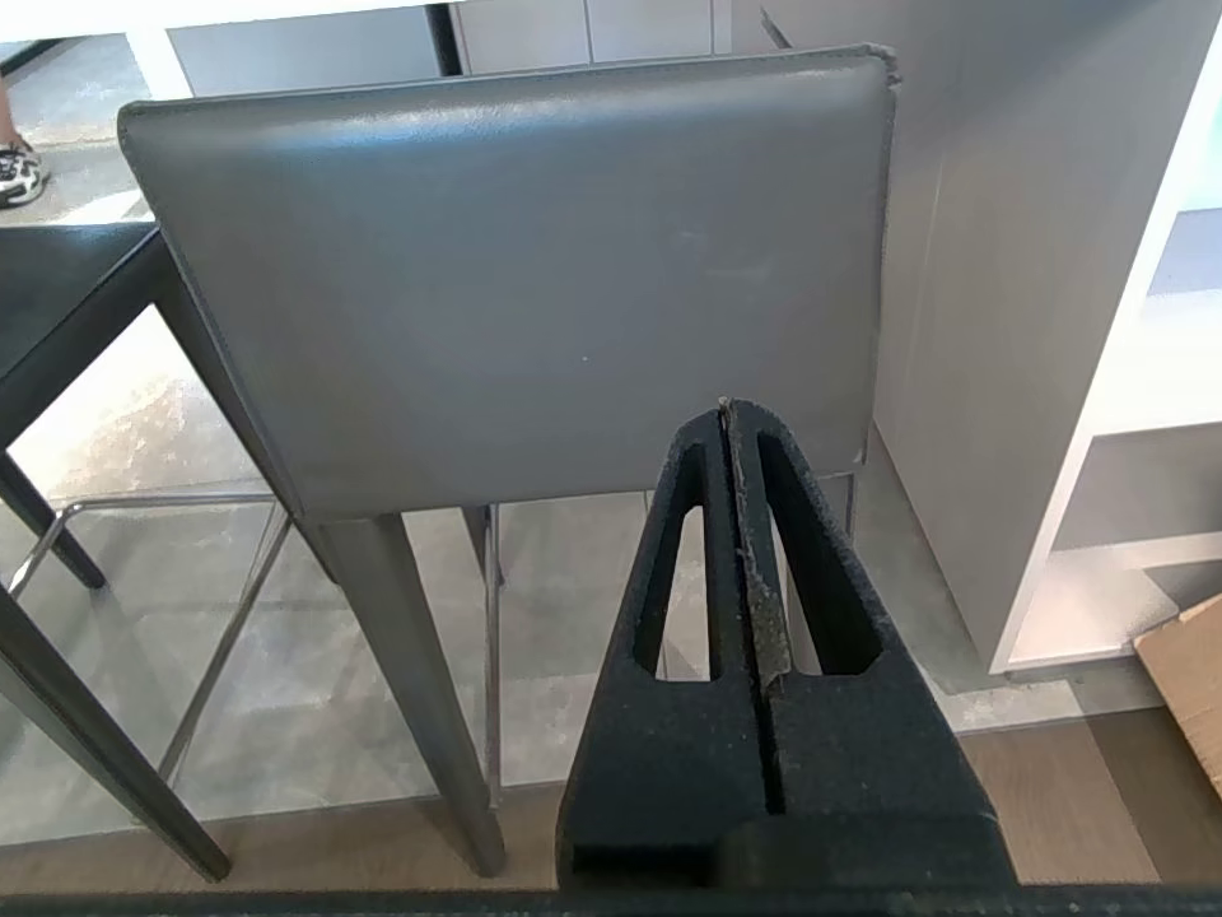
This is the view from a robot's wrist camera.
the backrest seen at [507, 263] longest dimension (mm)	355
distance camera to the backrest seen at [507, 263] (mm)	415
